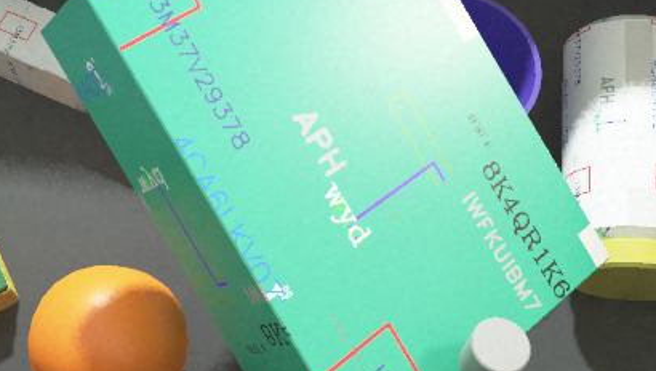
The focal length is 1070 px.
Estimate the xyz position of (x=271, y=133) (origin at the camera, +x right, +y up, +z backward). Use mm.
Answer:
(-23, 21, -428)

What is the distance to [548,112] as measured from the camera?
0.648m

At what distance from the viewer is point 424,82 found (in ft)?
1.541

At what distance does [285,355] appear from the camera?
1.404 ft

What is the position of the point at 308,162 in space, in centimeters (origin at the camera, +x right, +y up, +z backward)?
(-0.8, 0.9, -43.4)

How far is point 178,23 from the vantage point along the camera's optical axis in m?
0.416

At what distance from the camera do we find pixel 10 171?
61.9 centimetres

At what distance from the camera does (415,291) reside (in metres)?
0.448

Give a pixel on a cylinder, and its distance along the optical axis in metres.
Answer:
(495, 355), 0.431 metres

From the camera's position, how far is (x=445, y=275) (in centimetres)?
45.7

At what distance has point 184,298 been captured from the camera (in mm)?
599

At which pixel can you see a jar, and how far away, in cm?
[636, 154], 56.3 cm
